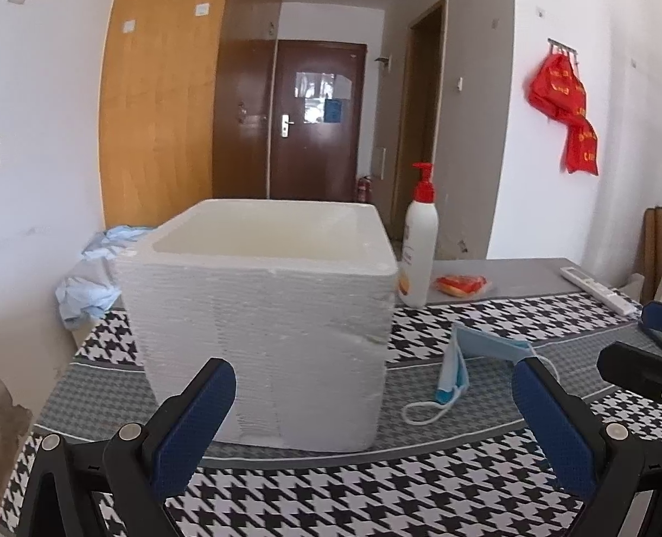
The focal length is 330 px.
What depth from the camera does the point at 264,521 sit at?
181 mm

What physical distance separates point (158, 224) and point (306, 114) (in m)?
2.687

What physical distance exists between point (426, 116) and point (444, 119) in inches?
29.87

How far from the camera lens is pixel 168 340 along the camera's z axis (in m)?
0.199

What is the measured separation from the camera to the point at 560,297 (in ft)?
1.596

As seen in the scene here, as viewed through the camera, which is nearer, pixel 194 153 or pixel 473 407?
pixel 473 407

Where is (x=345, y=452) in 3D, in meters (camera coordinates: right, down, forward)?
(0.008, 0.150, 0.242)

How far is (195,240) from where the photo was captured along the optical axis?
0.901ft

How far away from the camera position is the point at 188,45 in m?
1.080

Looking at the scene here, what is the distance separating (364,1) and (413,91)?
1.591 meters

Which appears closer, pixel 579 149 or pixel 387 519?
pixel 387 519

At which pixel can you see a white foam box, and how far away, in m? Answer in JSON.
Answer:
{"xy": [262, 309], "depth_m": 0.186}

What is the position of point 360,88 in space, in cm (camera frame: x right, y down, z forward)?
(28.5, -207.9, 344.3)

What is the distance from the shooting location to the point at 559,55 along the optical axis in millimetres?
1051

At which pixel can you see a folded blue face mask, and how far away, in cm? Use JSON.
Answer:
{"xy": [488, 344], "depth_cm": 32.3}

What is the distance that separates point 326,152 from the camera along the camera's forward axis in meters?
3.723

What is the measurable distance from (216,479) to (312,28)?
410.3cm

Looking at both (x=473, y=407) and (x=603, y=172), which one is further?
(x=603, y=172)

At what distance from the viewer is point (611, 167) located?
52.63 inches
